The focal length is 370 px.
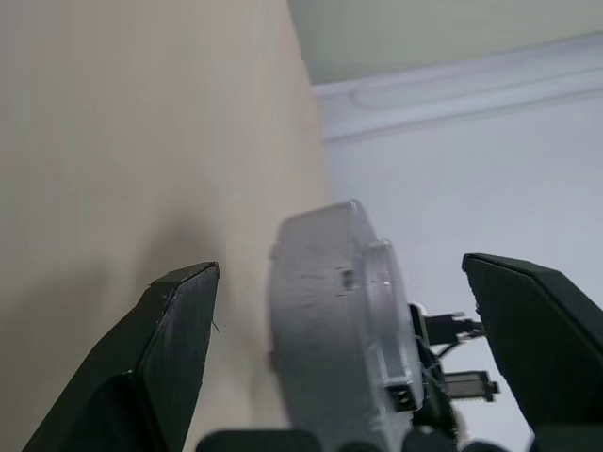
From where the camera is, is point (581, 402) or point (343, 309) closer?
point (581, 402)

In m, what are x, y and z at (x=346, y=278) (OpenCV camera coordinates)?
(0.013, 0.015, 0.110)

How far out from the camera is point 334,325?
107mm

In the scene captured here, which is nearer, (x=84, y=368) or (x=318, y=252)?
(x=84, y=368)

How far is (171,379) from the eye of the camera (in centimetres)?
7.1

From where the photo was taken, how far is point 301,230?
120 millimetres

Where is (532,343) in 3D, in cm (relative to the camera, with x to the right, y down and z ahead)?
(4.7, 2.4, 7.5)

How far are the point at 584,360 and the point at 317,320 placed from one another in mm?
63

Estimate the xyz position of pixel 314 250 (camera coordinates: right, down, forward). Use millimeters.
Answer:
(3, 7, 111)

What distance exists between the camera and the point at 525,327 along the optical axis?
78 mm

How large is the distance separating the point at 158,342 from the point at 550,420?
0.246 ft

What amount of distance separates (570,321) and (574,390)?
0.012 metres

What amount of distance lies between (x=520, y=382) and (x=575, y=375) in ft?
0.060

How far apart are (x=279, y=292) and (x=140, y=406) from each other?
0.172ft

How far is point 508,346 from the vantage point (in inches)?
3.34

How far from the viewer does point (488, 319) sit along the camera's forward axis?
0.307 ft

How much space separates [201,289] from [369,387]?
56 mm

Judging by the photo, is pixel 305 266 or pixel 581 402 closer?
pixel 581 402

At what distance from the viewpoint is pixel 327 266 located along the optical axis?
109mm

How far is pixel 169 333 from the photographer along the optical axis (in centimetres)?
7.1

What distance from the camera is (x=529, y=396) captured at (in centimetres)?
7.7
